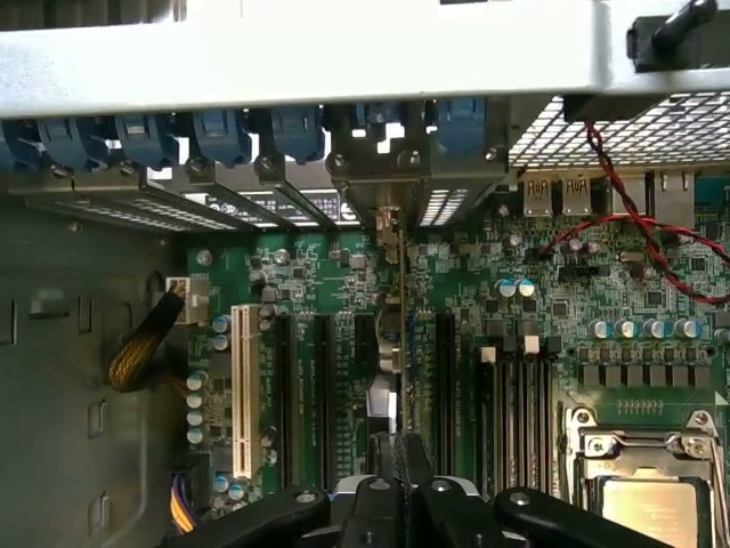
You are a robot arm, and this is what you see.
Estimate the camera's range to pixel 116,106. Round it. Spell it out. three inches
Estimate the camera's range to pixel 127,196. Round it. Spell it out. five inches
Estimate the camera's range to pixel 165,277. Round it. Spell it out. nine inches
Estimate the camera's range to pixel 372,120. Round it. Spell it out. five inches
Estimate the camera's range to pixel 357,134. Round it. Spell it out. five inches
